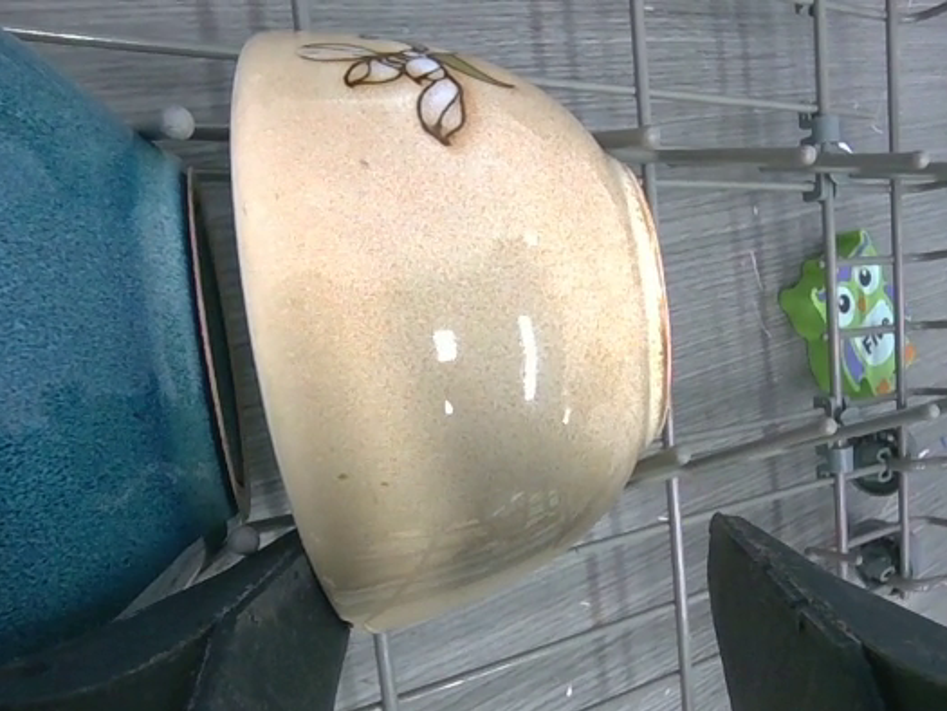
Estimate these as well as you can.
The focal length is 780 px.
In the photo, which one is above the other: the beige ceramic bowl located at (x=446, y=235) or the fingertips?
The beige ceramic bowl located at (x=446, y=235)
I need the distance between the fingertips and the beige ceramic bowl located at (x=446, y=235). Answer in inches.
About 2.3 inches
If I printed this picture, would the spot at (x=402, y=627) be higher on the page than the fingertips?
No
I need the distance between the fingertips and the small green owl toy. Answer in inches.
About 10.2 inches
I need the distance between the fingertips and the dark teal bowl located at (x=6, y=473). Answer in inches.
About 3.4 inches
